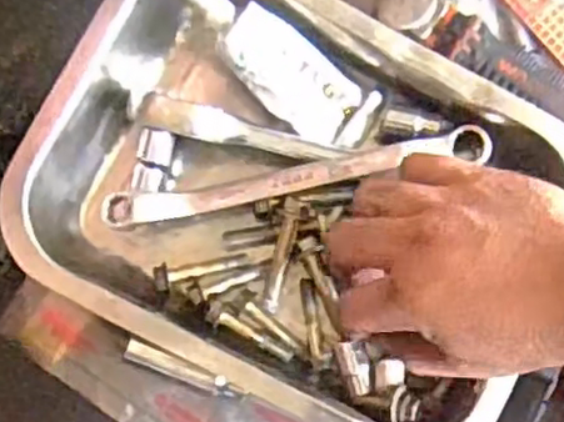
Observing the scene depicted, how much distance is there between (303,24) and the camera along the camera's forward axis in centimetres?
43.2

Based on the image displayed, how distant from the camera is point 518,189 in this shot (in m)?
0.347

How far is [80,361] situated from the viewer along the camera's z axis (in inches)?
16.97

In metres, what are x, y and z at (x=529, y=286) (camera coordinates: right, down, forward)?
(0.098, 0.030, 0.318)

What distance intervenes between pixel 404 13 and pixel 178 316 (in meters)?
0.192

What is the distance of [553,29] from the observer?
0.442m

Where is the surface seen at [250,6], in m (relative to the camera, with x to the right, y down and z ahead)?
(-0.013, -0.096, 0.416)

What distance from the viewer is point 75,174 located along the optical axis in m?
0.433

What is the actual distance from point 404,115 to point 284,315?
11.9 cm

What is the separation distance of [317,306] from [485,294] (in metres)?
0.122

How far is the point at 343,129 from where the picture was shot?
0.435m

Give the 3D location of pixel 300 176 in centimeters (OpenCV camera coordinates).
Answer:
(1.1, -1.6, 42.1)

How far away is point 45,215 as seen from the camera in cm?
42.6

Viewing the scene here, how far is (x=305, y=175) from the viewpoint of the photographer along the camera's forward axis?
0.420m

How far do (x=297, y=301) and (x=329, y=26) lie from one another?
0.139 metres

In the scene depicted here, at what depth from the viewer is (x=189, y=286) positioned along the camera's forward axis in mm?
427
